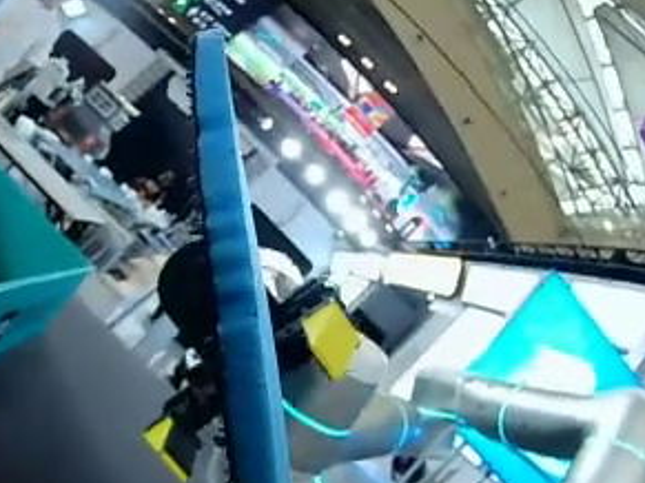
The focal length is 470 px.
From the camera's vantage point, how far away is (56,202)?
1.813 meters

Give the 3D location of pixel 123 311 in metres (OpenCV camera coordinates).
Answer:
(-1.113, 0.359, 2.437)

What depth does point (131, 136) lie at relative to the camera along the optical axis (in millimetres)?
6056

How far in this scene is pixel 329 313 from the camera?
0.743ft

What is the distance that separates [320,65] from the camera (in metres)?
6.667

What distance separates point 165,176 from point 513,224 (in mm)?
4833

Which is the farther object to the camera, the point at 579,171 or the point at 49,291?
the point at 579,171

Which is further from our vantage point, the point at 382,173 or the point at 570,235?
the point at 382,173

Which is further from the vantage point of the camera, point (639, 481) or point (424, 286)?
point (424, 286)

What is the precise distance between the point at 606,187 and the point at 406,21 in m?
3.101

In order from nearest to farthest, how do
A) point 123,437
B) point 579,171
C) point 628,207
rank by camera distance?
point 123,437, point 628,207, point 579,171

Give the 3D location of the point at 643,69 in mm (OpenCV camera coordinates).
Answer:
(3360, -2036, 3893)

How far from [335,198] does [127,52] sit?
3.734 metres

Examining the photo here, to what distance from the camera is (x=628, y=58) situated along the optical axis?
4006 mm

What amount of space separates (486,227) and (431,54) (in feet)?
8.868

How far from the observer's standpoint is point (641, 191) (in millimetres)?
4431

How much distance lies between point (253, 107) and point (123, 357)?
6243 mm

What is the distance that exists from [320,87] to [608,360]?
19.516 feet

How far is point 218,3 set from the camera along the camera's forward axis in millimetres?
6330

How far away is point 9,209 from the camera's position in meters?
0.637

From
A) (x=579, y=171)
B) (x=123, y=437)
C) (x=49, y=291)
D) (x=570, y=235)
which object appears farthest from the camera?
(x=570, y=235)

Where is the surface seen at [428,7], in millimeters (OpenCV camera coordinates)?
(1319, -2953, 5209)

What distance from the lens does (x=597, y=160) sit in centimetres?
496.0
